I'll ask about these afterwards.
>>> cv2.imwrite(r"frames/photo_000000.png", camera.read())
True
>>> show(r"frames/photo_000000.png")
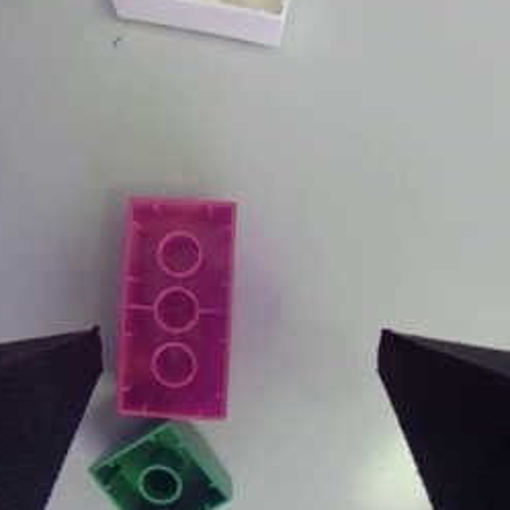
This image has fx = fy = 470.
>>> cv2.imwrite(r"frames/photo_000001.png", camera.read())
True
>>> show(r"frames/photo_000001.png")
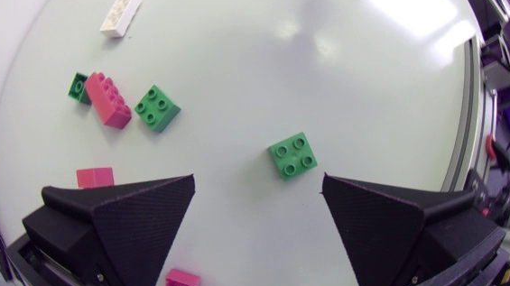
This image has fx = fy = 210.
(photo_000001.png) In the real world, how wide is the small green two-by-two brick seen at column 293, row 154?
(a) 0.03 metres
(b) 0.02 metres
a
